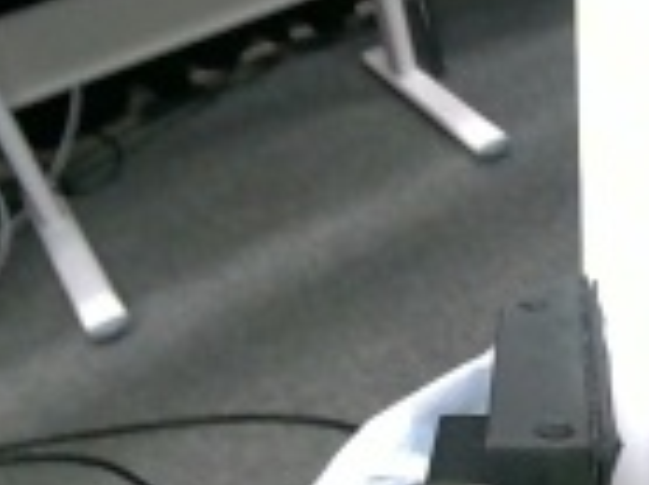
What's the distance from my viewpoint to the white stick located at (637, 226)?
About 4.4 inches.
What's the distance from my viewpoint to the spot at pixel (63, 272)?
About 73.1 inches.
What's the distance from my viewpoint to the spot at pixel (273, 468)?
About 56.3 inches.
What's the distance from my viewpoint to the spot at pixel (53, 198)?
About 77.8 inches.
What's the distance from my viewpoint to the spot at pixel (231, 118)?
About 88.9 inches.
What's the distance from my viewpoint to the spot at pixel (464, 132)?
About 76.2 inches.
